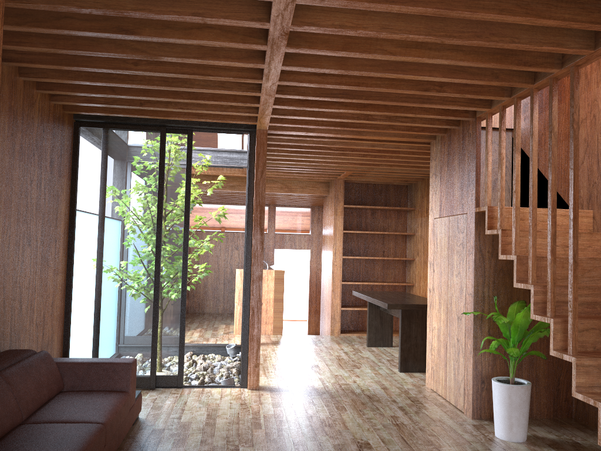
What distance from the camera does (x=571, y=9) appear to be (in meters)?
2.35

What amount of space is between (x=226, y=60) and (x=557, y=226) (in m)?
2.64

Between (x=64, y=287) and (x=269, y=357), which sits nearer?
(x=64, y=287)

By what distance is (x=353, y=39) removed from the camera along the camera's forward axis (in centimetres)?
279

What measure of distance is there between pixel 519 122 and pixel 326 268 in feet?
16.3

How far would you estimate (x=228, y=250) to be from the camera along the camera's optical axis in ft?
32.6

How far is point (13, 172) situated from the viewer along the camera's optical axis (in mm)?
3324

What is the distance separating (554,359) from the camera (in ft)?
13.2

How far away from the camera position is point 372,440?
11.2 ft

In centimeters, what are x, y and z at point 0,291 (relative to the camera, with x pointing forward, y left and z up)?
(320, 190, -39)

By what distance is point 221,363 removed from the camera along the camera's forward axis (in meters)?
6.06

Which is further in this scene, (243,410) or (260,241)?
(260,241)

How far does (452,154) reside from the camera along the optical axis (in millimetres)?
4451

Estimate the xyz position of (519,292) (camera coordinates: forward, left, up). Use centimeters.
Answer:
(400, -162, -49)

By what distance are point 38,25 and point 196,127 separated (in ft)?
6.76

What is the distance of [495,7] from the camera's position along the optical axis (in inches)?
90.7

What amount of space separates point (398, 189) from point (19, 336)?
5936 millimetres

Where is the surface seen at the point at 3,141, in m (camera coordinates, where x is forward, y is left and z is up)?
(3.18, 1.86, 0.53)

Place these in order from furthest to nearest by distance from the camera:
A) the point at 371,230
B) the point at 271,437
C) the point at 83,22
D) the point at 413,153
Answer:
the point at 371,230
the point at 413,153
the point at 271,437
the point at 83,22

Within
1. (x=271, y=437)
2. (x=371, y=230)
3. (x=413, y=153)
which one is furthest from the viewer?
(x=371, y=230)

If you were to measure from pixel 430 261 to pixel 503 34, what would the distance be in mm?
2607

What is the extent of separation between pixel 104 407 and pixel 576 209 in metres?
2.85

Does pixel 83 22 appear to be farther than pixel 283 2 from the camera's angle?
Yes
